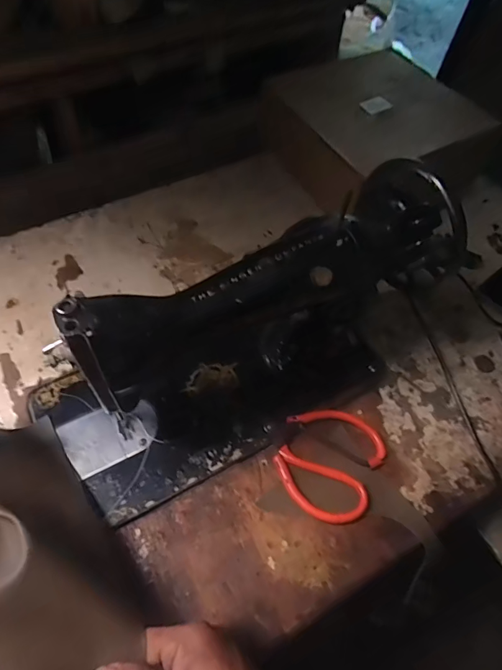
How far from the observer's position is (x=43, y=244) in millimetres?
578

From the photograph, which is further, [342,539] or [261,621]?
[342,539]

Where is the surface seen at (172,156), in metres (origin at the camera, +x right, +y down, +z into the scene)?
(-0.126, -0.286, 0.676)

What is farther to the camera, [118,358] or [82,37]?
[82,37]

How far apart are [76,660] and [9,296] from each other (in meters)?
0.410

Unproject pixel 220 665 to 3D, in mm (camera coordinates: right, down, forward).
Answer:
(-20, 216, 276)

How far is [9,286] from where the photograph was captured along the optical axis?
0.539m

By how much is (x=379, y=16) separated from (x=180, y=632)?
4.575 ft

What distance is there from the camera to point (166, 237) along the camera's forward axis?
23.56 inches

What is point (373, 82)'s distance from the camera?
0.718 meters

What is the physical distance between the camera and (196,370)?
48.6 centimetres

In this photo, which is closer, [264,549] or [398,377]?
[264,549]

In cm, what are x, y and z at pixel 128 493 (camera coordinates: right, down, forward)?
(-11.9, 15.4, 40.9)

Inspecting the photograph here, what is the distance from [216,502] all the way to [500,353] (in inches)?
15.05

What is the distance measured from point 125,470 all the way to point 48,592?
0.471ft

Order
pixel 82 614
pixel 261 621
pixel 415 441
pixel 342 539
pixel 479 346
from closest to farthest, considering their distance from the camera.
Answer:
pixel 82 614
pixel 261 621
pixel 342 539
pixel 415 441
pixel 479 346

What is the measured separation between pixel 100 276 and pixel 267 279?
0.978ft

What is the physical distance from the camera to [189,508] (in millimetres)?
407

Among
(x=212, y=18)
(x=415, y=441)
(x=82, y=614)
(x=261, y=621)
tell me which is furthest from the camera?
(x=212, y=18)

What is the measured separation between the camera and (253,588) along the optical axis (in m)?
0.371

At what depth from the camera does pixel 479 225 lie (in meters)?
0.649

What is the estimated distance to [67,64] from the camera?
1.891 ft

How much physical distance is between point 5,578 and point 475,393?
1.572 ft
